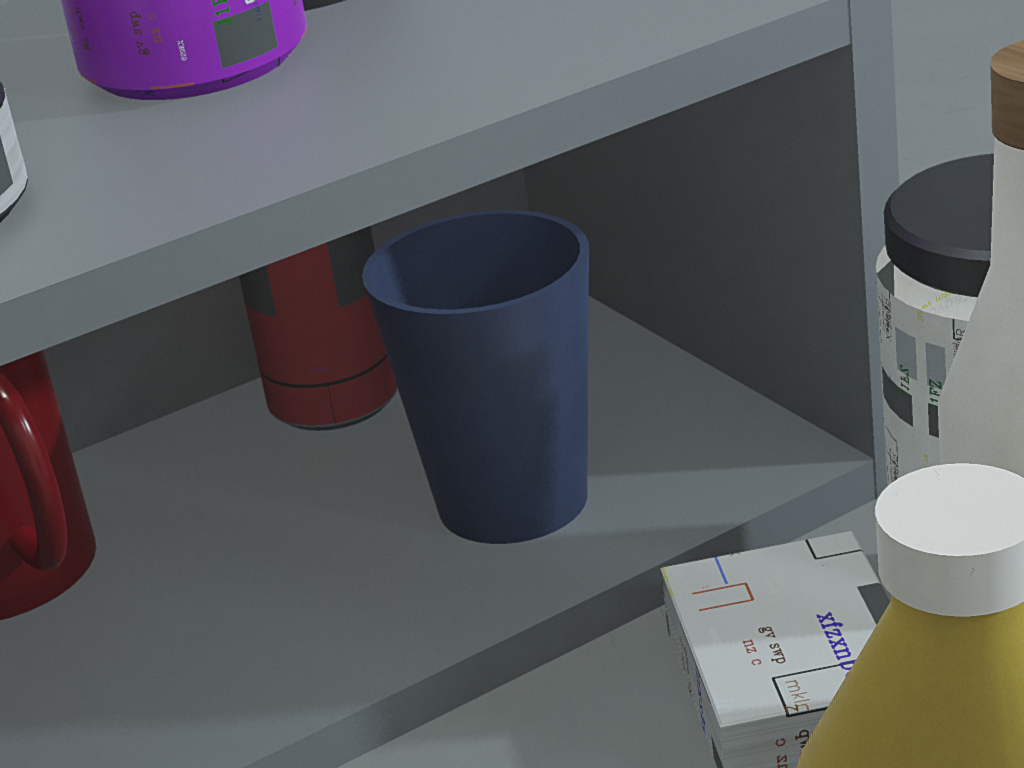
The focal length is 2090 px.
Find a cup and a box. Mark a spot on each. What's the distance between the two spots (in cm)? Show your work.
Cup: at (491, 365), depth ~ 68.4 cm
Box: at (770, 641), depth ~ 64.3 cm
Gap across the image ~ 12.1 cm
Depth gap = 68.4 - 64.3 = 4.1 cm
Straight-line distance = sqrt(gap across the image**2 + depth gap**2) = sqrt(12.1**2 + 4.1**2) = 12.8 cm
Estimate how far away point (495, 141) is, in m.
0.608
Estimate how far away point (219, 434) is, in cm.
82.3
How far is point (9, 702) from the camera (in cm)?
68.6
